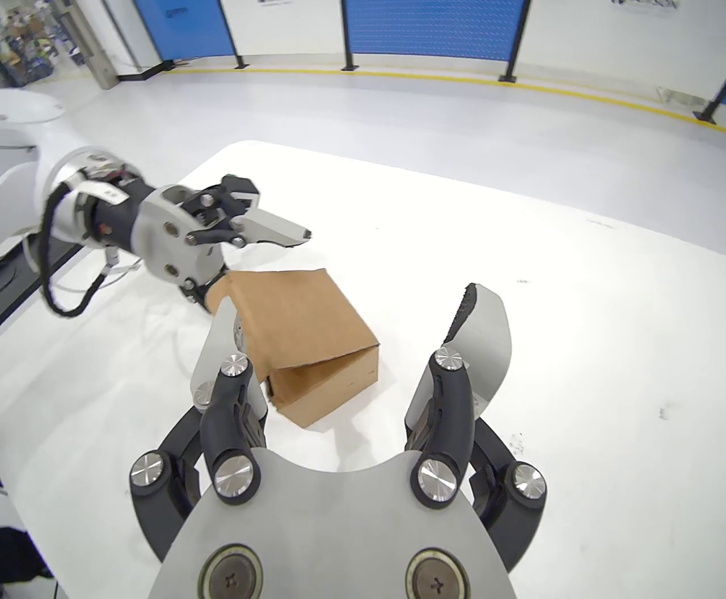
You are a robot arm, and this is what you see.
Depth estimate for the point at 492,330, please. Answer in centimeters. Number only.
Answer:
8.6
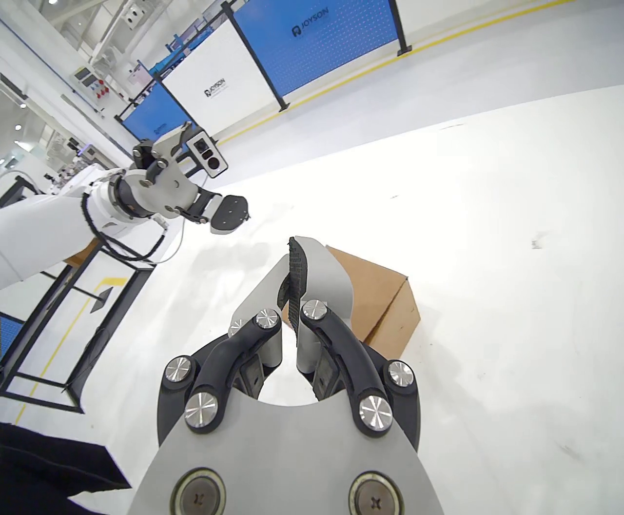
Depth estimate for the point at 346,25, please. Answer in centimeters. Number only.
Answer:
194.0
